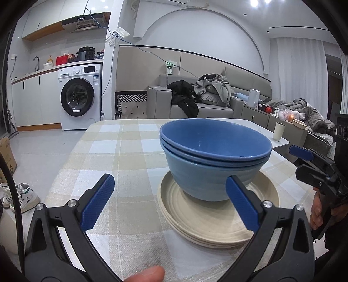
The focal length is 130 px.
[request] Is it the checked-cloth tabletop at (121, 151) or the grey sofa at (214, 111) that's closer to the camera?
[reply] the checked-cloth tabletop
[request] Is it the point at (125, 113) or the point at (76, 204) that's closer to the camera?
[reply] the point at (76, 204)
[request] Is it the point at (217, 151) or the point at (120, 152) that's closer to the camera?
[reply] the point at (217, 151)
[request] Is it the point at (174, 126) or the point at (90, 195) that's closer to the camera?
[reply] the point at (90, 195)
[request] Distance of the point at (129, 230) from the lens?
[reply] 177 mm
